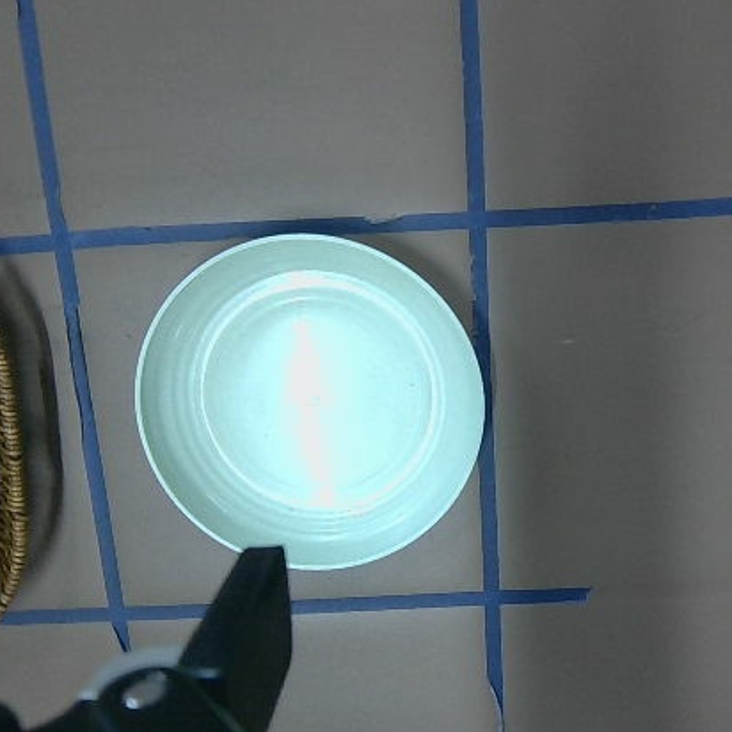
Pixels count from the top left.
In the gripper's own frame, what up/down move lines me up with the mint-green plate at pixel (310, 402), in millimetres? down by 52 mm
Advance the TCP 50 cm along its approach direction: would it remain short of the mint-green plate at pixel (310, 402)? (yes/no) no
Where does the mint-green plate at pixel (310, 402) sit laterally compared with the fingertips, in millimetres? left by 117 mm
